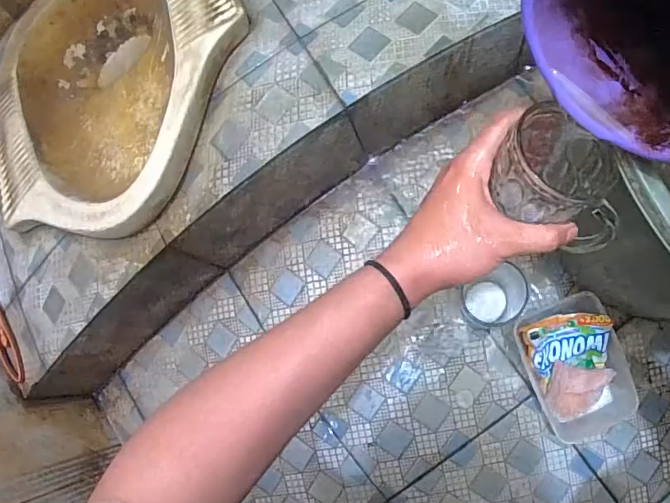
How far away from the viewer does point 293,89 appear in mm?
562

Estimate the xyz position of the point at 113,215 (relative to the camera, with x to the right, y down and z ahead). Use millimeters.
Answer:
(-258, -45, 535)

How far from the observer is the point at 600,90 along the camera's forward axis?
257 mm

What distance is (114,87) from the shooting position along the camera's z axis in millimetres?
708

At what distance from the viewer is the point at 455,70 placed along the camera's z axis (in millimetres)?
588

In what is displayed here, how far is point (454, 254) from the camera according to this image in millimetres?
318

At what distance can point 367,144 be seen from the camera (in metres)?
0.659

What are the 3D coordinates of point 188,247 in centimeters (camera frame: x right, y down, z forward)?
(-18.3, -0.9, 60.6)

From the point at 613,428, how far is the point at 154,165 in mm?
664

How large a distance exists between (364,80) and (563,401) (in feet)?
1.519

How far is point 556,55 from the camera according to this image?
0.256 metres

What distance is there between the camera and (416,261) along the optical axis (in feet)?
1.051

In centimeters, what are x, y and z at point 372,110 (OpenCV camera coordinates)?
(3.6, -16.3, 57.6)

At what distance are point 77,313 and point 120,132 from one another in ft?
0.804

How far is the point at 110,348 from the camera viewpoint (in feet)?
2.194
